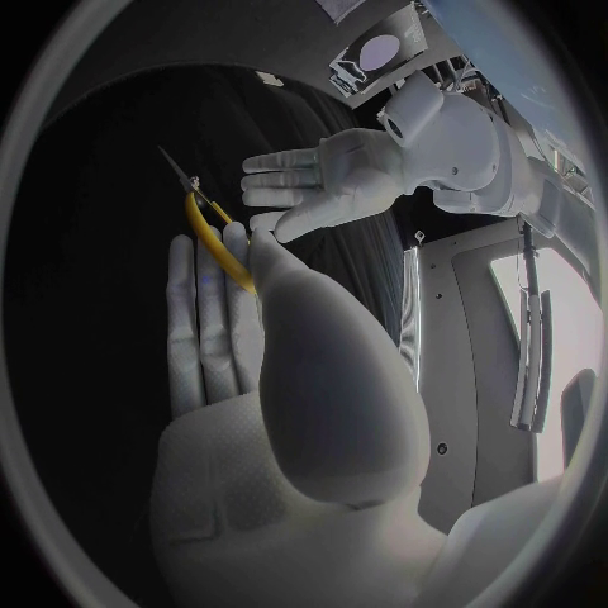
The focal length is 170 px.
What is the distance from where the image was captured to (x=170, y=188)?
31.6 cm

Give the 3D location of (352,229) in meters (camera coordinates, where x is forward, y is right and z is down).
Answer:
(0.998, 0.338, -0.369)

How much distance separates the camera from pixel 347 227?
3.119 feet

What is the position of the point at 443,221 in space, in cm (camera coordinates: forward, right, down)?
(184.6, 212.4, -96.5)

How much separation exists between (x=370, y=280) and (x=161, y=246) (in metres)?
1.165

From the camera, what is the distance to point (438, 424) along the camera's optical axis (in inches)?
36.62

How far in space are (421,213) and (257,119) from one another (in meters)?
2.488

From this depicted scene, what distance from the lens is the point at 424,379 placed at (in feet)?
4.039

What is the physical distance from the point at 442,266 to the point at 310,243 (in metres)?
2.110

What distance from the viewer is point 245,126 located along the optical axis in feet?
1.599

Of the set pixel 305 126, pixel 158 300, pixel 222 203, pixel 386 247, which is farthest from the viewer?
pixel 386 247

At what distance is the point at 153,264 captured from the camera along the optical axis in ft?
0.949

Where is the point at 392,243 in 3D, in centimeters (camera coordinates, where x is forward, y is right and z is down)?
(178.2, 109.5, -56.1)

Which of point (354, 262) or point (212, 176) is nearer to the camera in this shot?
point (212, 176)

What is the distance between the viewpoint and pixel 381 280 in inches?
52.56

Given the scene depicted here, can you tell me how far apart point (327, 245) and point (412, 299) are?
1658mm

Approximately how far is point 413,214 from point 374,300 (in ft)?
5.878

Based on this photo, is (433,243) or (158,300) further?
(433,243)

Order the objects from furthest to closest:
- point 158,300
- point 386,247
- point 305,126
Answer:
point 386,247 → point 305,126 → point 158,300

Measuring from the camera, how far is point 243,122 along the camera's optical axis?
486 millimetres

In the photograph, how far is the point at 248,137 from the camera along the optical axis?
498 mm

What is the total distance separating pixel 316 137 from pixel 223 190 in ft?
2.368

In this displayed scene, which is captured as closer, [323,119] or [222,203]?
[222,203]
